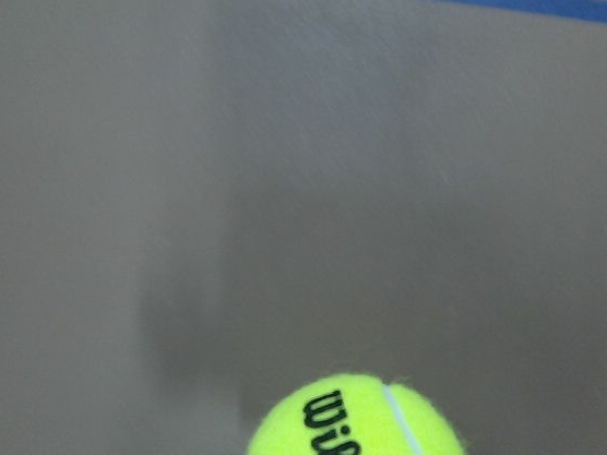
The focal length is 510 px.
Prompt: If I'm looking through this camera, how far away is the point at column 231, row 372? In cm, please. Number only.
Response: 19.4

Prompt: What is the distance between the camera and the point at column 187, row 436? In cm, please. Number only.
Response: 19.2

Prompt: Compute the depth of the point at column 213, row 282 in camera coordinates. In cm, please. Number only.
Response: 19.6

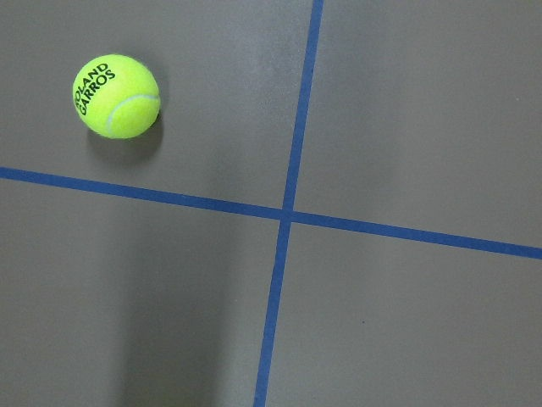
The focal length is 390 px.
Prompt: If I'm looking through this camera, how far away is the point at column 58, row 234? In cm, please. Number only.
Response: 35.3

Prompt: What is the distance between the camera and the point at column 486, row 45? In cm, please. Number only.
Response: 37.5

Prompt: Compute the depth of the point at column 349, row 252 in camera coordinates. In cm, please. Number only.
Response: 35.2

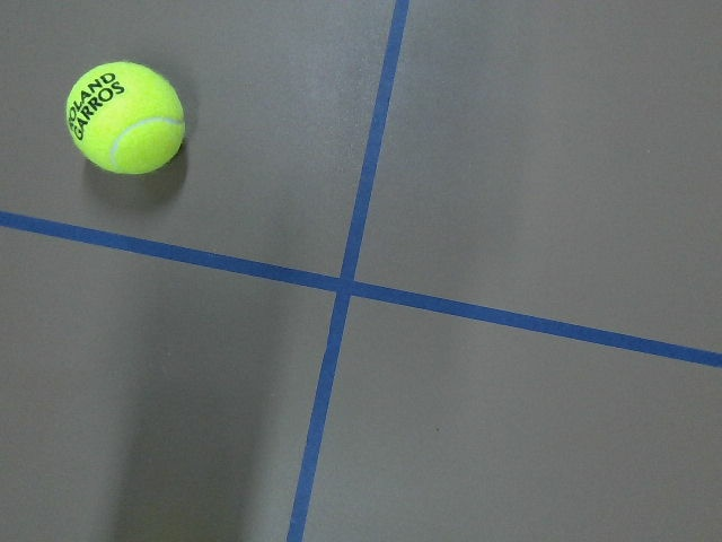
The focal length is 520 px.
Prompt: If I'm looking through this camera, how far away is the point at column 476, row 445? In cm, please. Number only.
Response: 35.4

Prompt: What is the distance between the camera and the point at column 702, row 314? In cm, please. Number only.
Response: 37.4

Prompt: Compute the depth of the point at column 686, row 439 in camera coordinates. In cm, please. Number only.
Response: 36.3

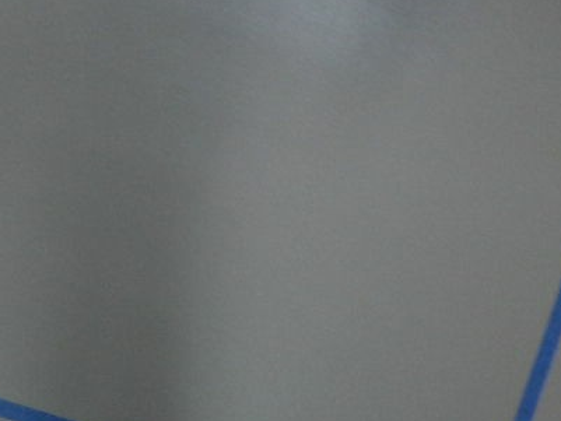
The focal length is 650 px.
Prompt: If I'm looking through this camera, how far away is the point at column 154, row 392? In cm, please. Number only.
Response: 37.1

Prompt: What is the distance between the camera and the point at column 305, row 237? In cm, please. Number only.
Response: 37.4

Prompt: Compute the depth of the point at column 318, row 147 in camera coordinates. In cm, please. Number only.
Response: 37.3

